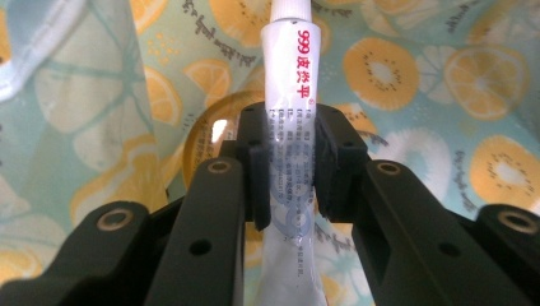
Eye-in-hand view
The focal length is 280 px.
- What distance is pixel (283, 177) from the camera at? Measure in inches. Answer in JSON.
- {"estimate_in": 3.5}
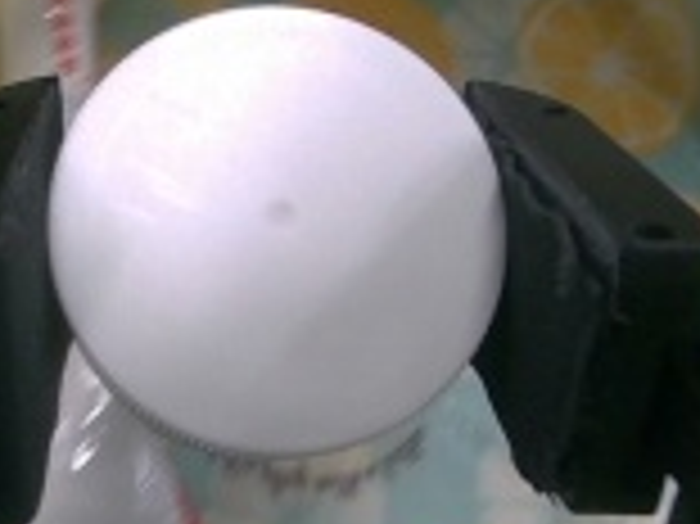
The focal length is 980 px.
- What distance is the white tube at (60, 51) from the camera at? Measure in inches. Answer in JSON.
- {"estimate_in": 6.9}
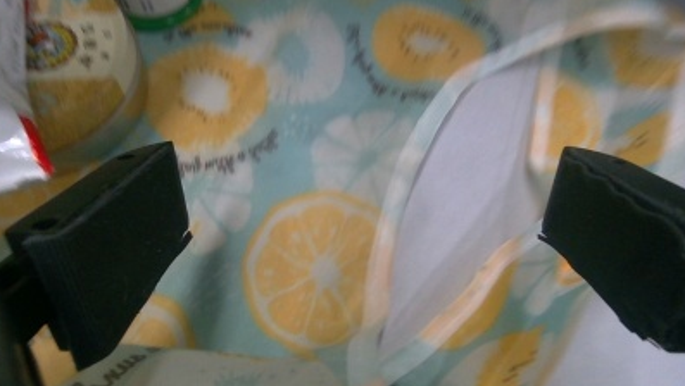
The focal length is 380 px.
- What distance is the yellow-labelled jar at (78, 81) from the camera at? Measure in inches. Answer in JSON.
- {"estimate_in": 4.3}
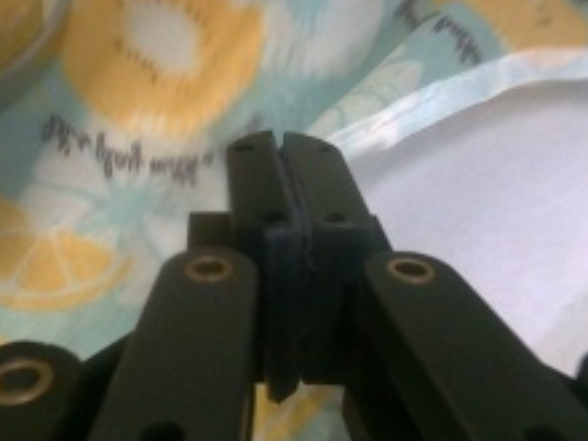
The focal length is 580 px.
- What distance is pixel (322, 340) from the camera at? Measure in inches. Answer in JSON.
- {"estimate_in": 3.5}
